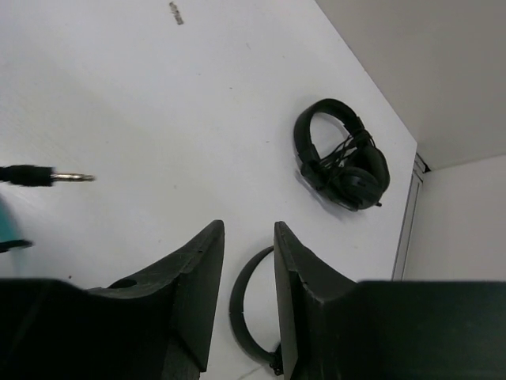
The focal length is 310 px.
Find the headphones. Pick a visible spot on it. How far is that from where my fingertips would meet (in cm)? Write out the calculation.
Where the fingertips would meet: pixel (247, 227), depth ≈ 14.9 cm
Headphones: pixel (352, 177), depth ≈ 45.5 cm
Forward = object depth - fingertip depth = 45.5 - 14.9 = 30.6 cm
Right of the fingertips ≈ 14.1 cm
Down from the fingertips ≈ -3.4 cm
Total distance = √(forward² + right² + down²) = √(30.6² + 14.1² + (-3.4)²) = 33.9 cm
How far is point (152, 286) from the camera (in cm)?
7.1
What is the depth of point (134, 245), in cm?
30.6
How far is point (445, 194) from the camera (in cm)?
72.7
